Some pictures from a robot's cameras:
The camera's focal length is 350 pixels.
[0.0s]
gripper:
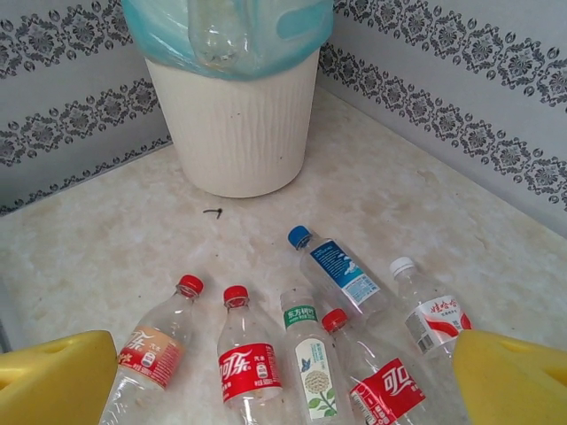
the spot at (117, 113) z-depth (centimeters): 63.6
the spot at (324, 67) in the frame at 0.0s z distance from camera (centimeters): 78.6
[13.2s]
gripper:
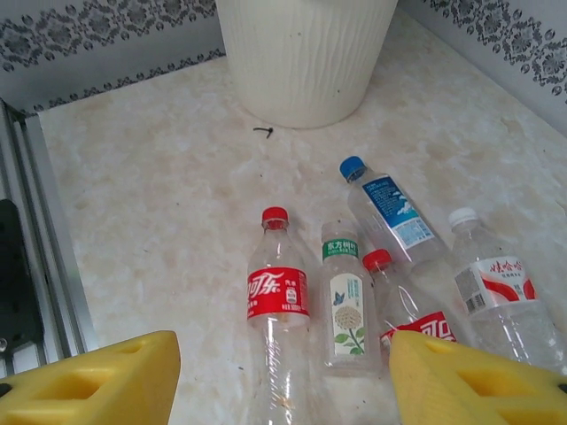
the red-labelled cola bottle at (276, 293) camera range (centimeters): 33.1
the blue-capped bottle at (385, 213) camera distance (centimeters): 39.0
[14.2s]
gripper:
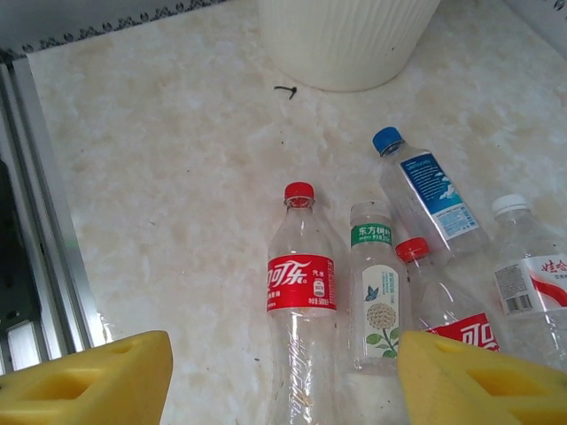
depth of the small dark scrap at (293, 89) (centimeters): 45.7
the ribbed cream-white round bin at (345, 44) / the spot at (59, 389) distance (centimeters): 41.0
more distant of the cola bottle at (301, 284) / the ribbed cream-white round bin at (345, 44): ribbed cream-white round bin
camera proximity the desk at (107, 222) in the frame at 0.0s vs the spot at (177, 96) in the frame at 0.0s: spot at (177, 96) in the frame at 0.0s
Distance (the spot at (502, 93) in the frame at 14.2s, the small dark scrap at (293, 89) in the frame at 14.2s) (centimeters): 29.2
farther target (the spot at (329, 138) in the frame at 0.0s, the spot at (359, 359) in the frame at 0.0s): spot at (329, 138) in the frame at 0.0s
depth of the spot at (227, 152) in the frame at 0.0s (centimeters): 48.6
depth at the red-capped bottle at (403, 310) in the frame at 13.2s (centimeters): 33.9
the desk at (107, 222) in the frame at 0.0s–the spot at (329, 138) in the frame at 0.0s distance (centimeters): 43.1
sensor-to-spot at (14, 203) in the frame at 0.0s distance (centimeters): 60.7
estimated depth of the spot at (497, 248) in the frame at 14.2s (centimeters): 37.2
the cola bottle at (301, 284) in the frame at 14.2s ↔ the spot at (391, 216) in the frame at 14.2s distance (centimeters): 12.5
